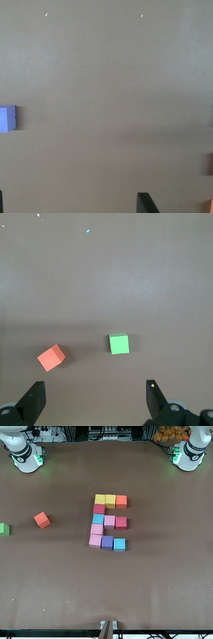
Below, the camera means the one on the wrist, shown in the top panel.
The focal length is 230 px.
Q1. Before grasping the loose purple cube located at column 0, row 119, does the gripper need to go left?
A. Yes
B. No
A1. A. Yes

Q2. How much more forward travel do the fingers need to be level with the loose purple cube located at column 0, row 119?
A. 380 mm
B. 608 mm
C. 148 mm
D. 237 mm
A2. A. 380 mm

